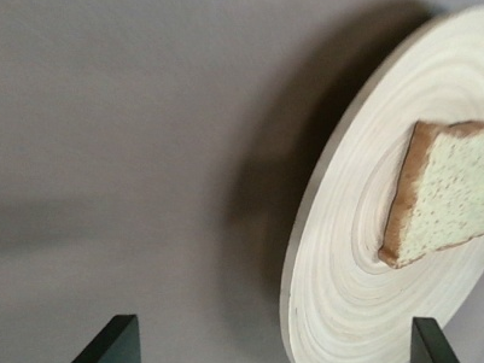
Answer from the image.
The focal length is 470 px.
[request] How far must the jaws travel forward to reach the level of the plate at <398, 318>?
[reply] Still 23 cm.
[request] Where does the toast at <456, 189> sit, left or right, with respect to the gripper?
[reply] Pretty sure it's right.
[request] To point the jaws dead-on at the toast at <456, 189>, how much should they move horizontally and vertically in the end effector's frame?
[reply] Move the gripper 13 cm to the right and 3 cm up.
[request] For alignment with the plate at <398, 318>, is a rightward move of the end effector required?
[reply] Yes.
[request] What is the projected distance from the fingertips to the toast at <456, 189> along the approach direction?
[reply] The toast at <456, 189>: 21 cm.
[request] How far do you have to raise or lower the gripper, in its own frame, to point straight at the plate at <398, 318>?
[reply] The up/down offset of the plate at <398, 318> from the tool axis, in gripper coordinates, is 9 cm down.
